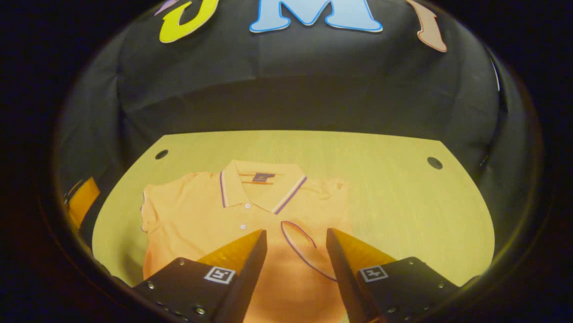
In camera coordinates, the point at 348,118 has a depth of 41.3 cm.
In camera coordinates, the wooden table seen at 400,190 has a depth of 24.0 cm.
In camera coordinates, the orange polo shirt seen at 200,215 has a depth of 22.3 cm.
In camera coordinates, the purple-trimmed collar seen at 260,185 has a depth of 27.9 cm.
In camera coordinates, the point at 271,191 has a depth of 26.4 cm.
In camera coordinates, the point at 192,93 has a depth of 40.1 cm.
